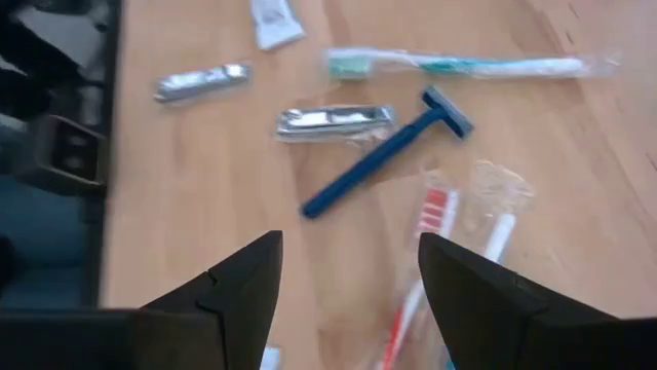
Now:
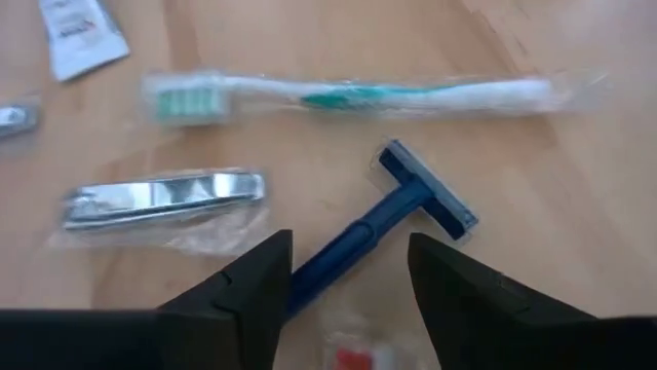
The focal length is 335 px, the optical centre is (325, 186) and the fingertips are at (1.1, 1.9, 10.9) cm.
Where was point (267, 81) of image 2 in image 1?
[398, 54]
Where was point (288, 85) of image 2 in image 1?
[412, 57]
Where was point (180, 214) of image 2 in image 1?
[346, 126]
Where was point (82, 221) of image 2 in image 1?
[292, 127]
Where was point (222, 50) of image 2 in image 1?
[364, 34]
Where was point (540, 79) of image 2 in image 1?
[576, 58]
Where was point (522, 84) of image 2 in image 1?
[562, 60]
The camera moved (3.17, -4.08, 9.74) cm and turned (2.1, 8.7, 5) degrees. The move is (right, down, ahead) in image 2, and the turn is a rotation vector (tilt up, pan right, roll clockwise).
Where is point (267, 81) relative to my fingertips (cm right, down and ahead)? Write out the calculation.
Match in image 1: (398, 54)
Lens distortion: small
With the camera's turn undone = (398, 54) rotated by (-2.1, -8.7, -5) degrees = (335, 67)
Parallax in x = 335 − 267 = 68 px
Pixels from centre = 335 − 325 = 10 px
Depth = (focal length × move right − pixels from centre × move ahead) / parallax = (335 × 3.17 − 10 × 9.74) / 68 = (1061.95 − 97.4) / 68 = 964.55 / 68 = 14.2 cm
Right of the camera = (x − centre x) × depth / focal length = (267 − 325) × 14.2 / 335 = -2.5 cm
Down from the camera = (y − centre y) × depth / focal length = (81 − 186) × 14.2 / 335 = -4.5 cm
From the fingertips = (right, down, depth) − fingertips = (-2.5, -4.5, 14.2) − (1.1, 1.9, 10.9) = (-3.6, -6.4, 3.3) cm
Would closing now pinch that exact spot? no
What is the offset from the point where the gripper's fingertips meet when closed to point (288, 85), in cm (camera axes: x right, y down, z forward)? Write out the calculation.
Match in image 1: (412, 57)
Lens distortion: small
With the camera's turn undone = (412, 57) rotated by (-2.1, -8.7, -5) degrees = (348, 69)
Parallax in x = 348 − 288 = 60 px
Pixels from centre = 348 − 325 = 23 px
Depth = (focal length × move right − pixels from centre × move ahead) / parallax = (335 × 3.17 − 23 × 9.74) / 60 = (1061.95 − 224.02) / 60 = 837.93 / 60 = 14.0 cm
Right of the camera = (x − centre x) × depth / focal length = (288 − 325) × 14.0 / 335 = -1.5 cm
Down from the camera = (y − centre y) × depth / focal length = (85 − 186) × 14.0 / 335 = -4.2 cm
From the fingertips = (right, down, depth) − fingertips = (-1.5, -4.2, 14.0) − (1.1, 1.9, 10.9) = (-2.6, -6.1, 3.1) cm
Would closing now pinch that exact spot? no
